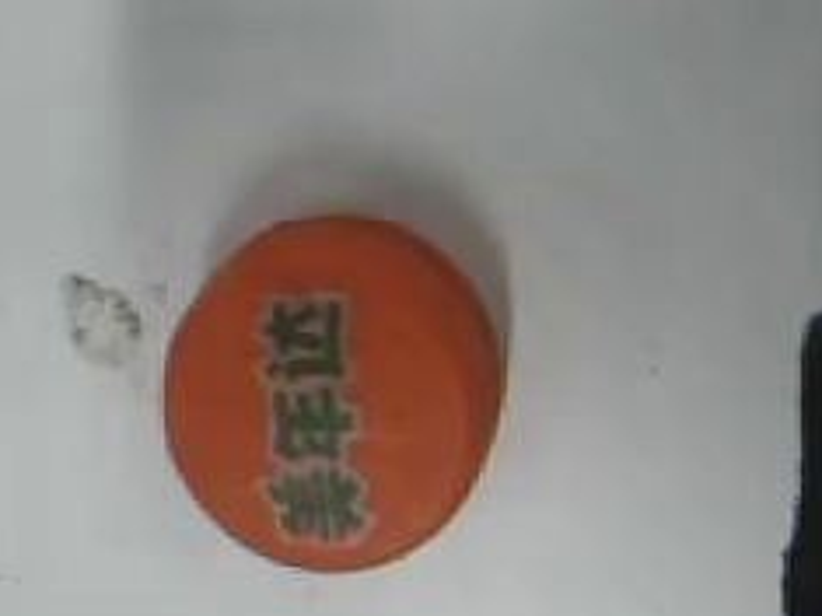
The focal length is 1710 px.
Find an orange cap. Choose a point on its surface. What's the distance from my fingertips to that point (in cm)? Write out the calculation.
Where the fingertips would meet: at (376, 461), depth ≈ 12.1 cm
Orange cap: at (334, 365), depth ≈ 14.2 cm
Ahead = object depth − fingertip depth = 14.2 − 12.1 = 2.1 cm
Right of the fingertips ≈ -0.4 cm
Down from the fingertips ≈ -0.3 cm
Straight-line distance = √(ahead² + right² + down²) = √(2.1² + (-0.4)² + (-0.3)²) = 2.2 cm
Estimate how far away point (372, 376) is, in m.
0.142
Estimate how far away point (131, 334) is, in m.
0.159
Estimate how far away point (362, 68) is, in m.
0.150
